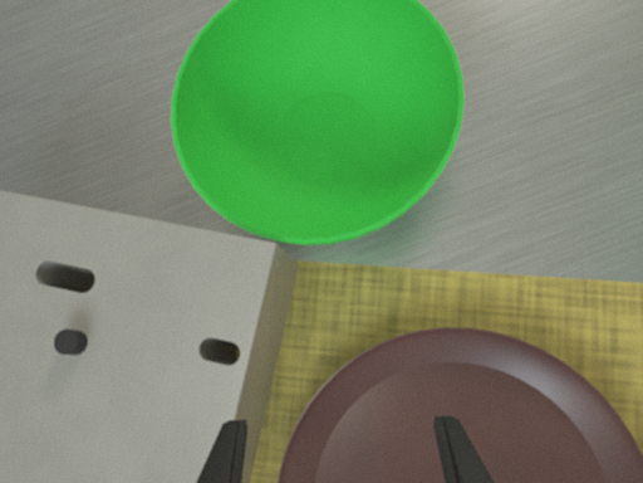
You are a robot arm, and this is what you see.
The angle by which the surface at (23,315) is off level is 0°.
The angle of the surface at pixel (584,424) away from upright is 60°.
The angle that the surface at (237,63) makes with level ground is 58°.
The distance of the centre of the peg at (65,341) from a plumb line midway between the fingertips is 170 millimeters.
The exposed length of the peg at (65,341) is 11 millimeters.
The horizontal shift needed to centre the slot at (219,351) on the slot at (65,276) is 104 millimeters.
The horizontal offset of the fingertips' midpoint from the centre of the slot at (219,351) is 87 millimeters.
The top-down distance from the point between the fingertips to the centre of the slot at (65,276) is 191 millimeters.
